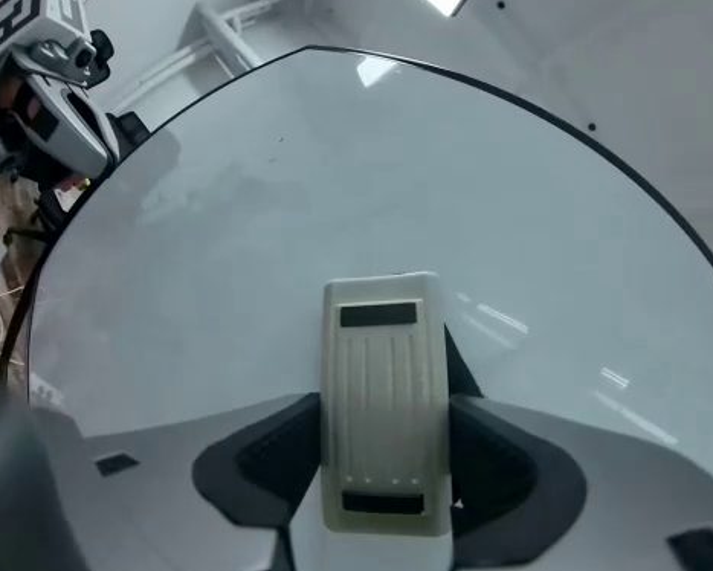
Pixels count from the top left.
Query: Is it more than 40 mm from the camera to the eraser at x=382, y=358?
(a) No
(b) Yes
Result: b
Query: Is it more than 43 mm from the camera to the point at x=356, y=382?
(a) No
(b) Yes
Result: b
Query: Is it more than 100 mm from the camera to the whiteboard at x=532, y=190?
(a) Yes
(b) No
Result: a
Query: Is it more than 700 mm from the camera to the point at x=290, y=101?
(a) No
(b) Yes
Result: a
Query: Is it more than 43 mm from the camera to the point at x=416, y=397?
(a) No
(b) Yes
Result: b
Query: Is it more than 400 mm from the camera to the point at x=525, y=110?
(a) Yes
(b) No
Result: b
